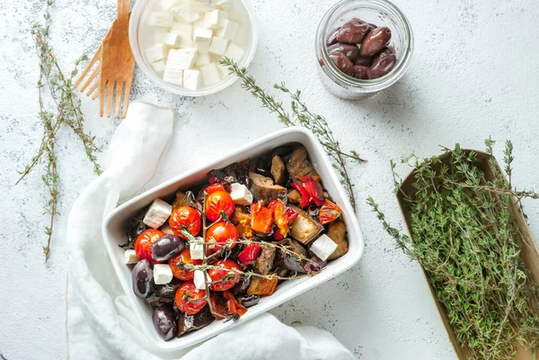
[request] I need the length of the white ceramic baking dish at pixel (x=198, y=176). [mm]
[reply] 200 millimetres
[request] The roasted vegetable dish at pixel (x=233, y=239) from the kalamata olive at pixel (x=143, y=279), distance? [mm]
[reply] 82 millimetres
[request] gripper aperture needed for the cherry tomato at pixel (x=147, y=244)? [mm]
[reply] 27 millimetres
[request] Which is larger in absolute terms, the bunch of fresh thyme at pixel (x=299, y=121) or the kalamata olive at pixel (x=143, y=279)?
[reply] the bunch of fresh thyme
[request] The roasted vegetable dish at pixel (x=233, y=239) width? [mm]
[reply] 105 millimetres
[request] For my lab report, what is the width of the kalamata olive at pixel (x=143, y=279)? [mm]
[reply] 17 millimetres
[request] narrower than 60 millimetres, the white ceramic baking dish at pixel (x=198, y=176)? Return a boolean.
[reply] false
